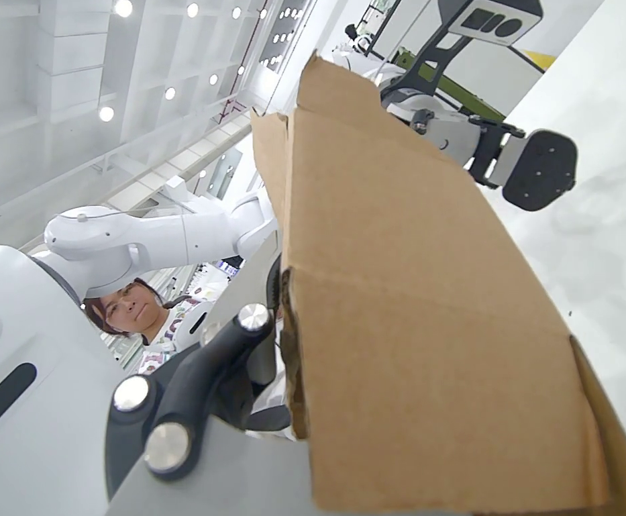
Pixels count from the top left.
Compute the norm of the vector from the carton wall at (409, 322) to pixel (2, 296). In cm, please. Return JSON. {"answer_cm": 43}
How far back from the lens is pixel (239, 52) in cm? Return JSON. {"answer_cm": 538}
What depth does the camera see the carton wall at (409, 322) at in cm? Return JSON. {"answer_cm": 7}
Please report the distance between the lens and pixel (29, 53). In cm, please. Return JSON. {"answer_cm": 311}
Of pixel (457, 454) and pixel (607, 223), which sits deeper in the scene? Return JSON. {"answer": "pixel (607, 223)"}
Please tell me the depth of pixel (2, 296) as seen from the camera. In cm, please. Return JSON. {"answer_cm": 32}
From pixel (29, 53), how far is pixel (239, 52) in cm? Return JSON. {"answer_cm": 331}
